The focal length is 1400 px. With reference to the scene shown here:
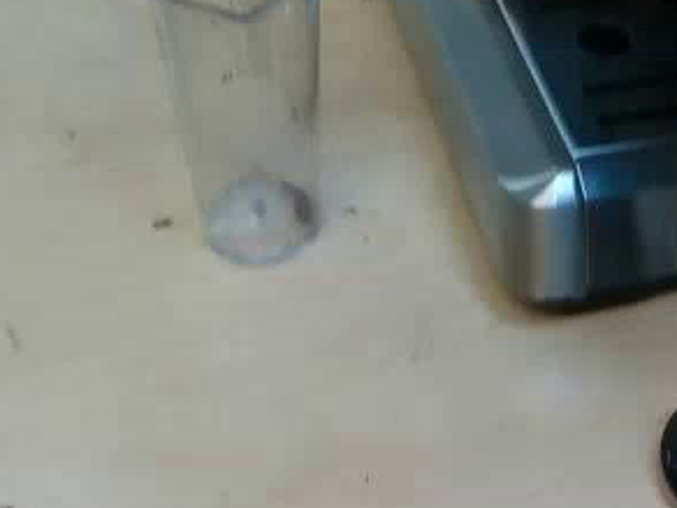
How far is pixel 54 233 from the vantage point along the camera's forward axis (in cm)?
48.9

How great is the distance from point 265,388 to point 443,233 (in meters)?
0.089

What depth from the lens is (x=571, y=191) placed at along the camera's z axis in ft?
1.378

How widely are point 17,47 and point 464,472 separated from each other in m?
0.261

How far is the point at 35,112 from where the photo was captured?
533mm

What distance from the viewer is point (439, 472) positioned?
1.361ft

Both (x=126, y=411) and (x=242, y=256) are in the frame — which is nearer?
(x=126, y=411)

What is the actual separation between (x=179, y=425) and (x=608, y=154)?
0.155 metres

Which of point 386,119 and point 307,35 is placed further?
point 386,119

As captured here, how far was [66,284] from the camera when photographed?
472mm

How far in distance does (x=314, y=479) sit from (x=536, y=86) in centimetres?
14.4

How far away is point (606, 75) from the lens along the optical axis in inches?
17.78

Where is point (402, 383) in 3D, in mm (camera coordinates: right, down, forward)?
(20, 41, 438)

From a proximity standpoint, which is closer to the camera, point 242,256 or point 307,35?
point 307,35

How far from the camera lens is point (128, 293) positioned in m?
0.469

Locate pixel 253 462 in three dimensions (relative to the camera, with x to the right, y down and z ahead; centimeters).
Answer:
(-2.5, 6.2, 42.0)

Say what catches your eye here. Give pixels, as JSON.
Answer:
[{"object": "clear measuring glass", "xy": [237, 84]}]

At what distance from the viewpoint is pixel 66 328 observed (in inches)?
18.09
